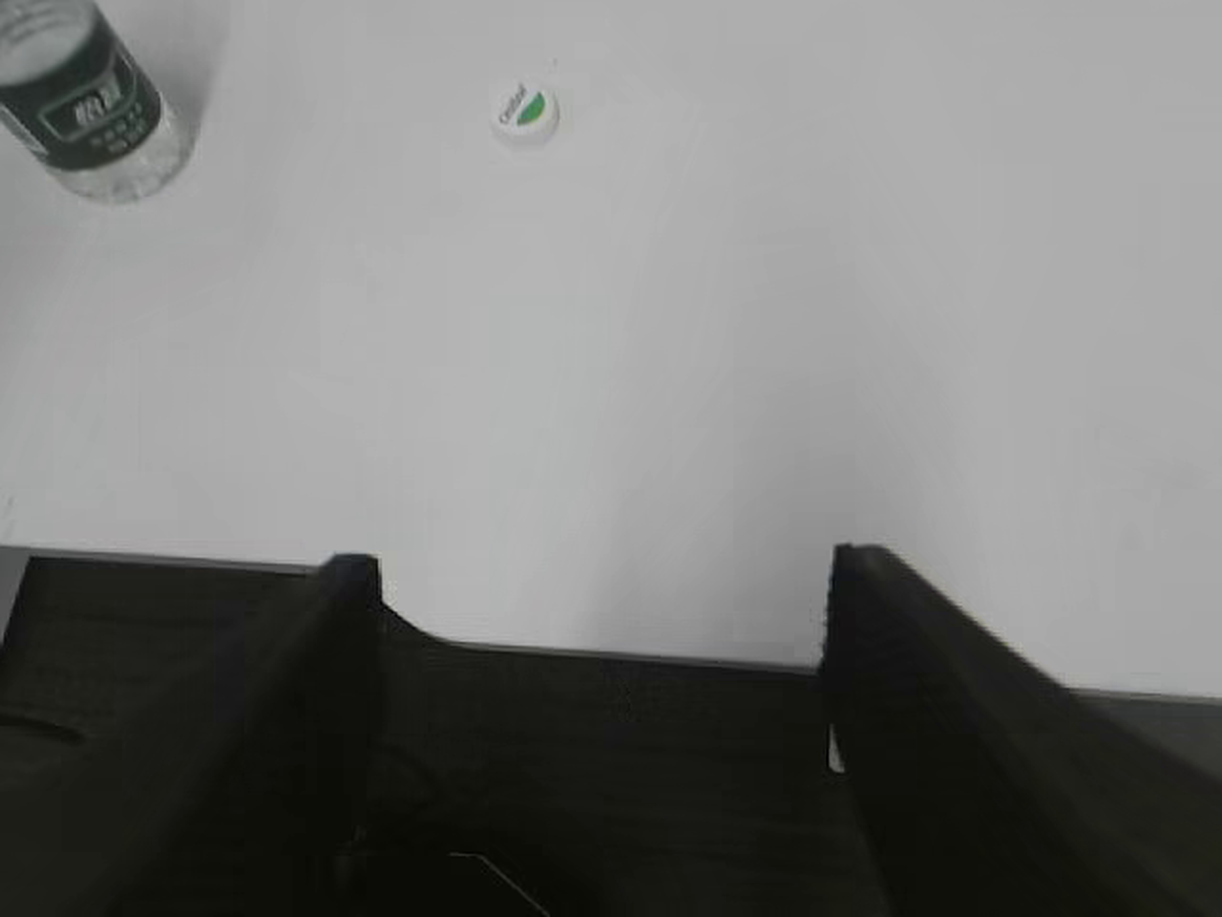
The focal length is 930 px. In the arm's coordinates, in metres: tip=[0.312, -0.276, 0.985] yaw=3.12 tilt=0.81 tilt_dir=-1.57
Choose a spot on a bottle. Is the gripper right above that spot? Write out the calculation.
Bottle: pixel (86, 107)
Where the gripper would land: (608, 777)
Offset right in the picture: about -0.208 m
Offset up in the picture: about 0.242 m
Picture right, in the arm's axes = (cos(yaw), sin(yaw)) = (cos(3.12), sin(3.12)) = (-1.000, 0.022)
Picture up, in the arm's axes = (-sin(yaw), cos(yaw)) = (-0.022, -1.000)
Move = offset right * picture right + offset up * picture up = -0.208 * (-1.000, 0.022) + 0.242 * (-0.022, -1.000) = (0.203, -0.247) m
Target = tip + move = (0.312, -0.276) + (0.203, -0.247) = (0.515, -0.523) m
Distance to move = sqrt(0.203^2 + (-0.247)^2) = 0.320 m
Lined up (within 0.02 m)? 0.320 >= 0.02, so no
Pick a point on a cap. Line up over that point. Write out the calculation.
Cap: pixel (526, 111)
Where the gripper would land: (608, 777)
Offset right in the picture: about -0.035 m
Offset up in the picture: about 0.269 m
Picture right, in the arm's axes = (cos(yaw), sin(yaw)) = (cos(3.12), sin(3.12)) = (-1.000, 0.022)
Picture up, in the arm's axes = (-sin(yaw), cos(yaw)) = (-0.022, -1.000)
Move = offset right * picture right + offset up * picture up = -0.035 * (-1.000, 0.022) + 0.269 * (-0.022, -1.000) = (0.029, -0.270) m
Target = tip + move = (0.312, -0.276) + (0.029, -0.270) = (0.341, -0.546) m
Distance to move = sqrt(0.029^2 + (-0.270)^2) = 0.272 m
Lined up before the move (within 0.02 m)? 0.272 >= 0.02, so no
